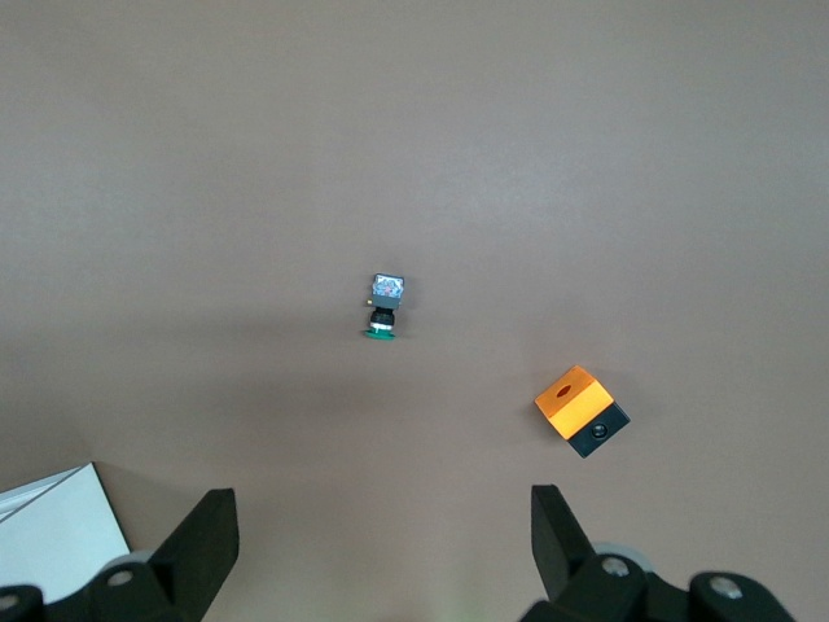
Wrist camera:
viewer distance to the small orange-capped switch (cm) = 56.9
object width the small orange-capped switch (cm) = 7.2
